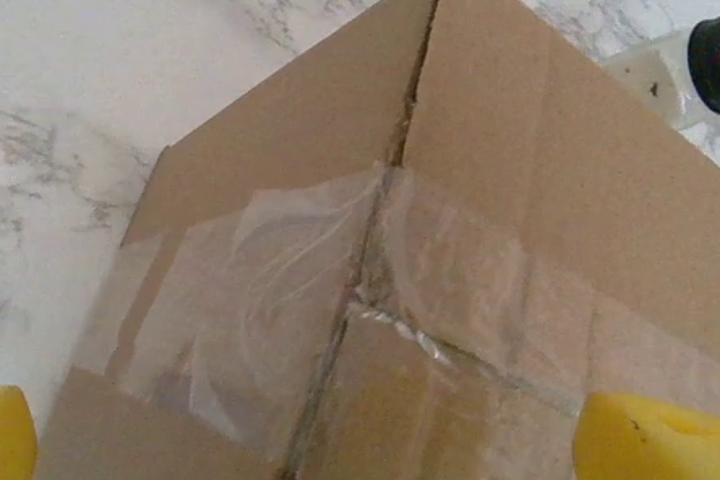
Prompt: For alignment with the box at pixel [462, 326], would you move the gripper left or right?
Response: I'd say right.

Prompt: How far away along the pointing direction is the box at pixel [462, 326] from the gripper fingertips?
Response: Close to 9 millimeters.

